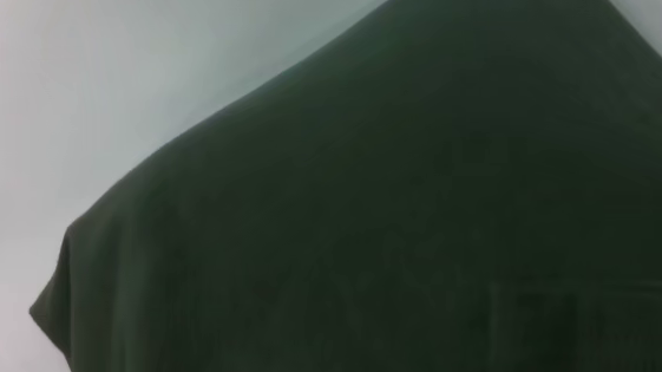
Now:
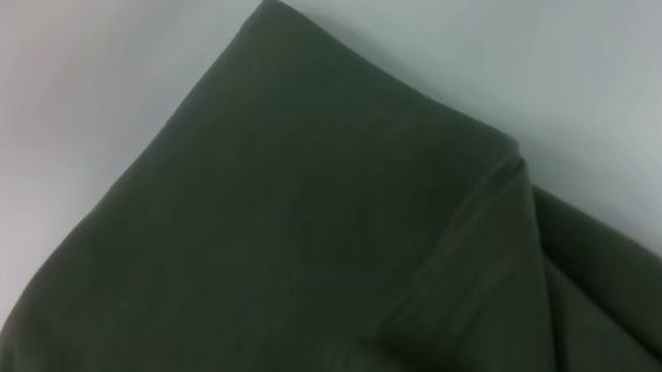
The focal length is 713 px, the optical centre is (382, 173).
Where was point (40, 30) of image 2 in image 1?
out of view
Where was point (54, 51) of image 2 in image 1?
out of view
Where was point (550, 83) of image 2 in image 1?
out of view
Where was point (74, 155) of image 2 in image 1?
[219, 14]
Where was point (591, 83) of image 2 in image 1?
out of view
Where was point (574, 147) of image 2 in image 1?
out of view
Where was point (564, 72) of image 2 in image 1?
out of view
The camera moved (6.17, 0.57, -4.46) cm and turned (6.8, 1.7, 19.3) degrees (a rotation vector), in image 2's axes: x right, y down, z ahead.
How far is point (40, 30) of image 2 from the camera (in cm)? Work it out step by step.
Same point in image 1: out of view, so can't triangulate
Depth by eye ≈ 40.4 cm
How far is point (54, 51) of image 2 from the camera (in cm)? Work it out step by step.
Same point in image 1: out of view, so can't triangulate
Depth by eye ≈ 39.5 cm
